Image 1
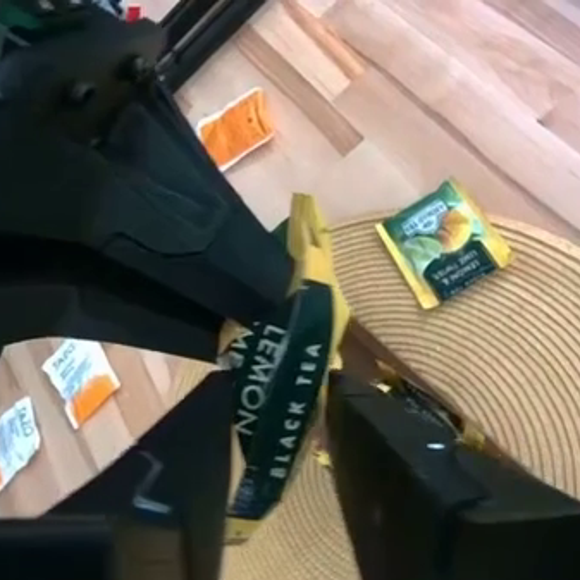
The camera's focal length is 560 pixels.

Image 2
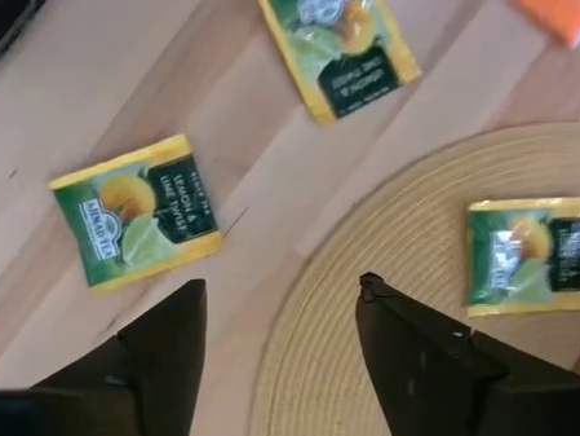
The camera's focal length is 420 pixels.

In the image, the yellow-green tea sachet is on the left.
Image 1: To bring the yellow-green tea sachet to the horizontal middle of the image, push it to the left.
